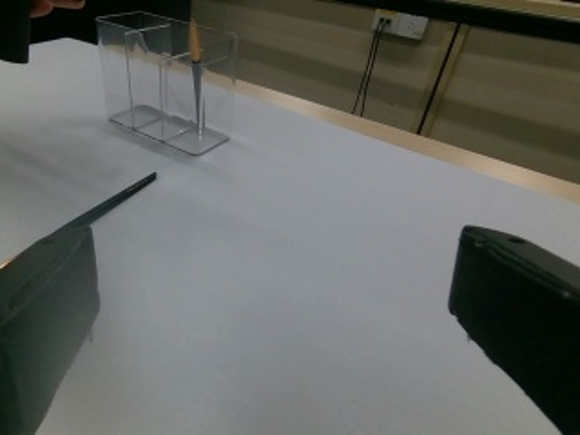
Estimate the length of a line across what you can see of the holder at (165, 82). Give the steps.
Physical size ≈ 12.8 cm
Edge pixels: (106, 80), (235, 86)
Size in the image = √((235 − 106)² + (86 − 80)²) = 129 px
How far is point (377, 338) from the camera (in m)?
0.219
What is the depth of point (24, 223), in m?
0.274
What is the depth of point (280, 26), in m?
1.522
